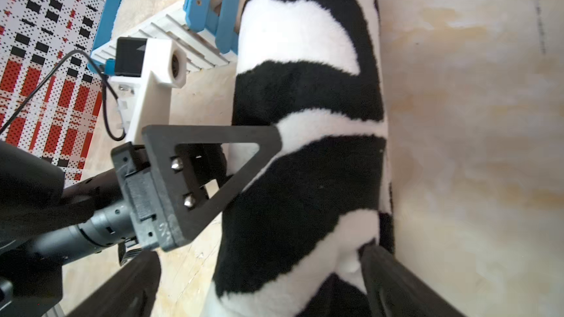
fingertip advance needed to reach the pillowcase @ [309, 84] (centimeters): 7.8
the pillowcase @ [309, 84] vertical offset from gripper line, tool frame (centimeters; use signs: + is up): 5.6
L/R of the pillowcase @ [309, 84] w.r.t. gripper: right
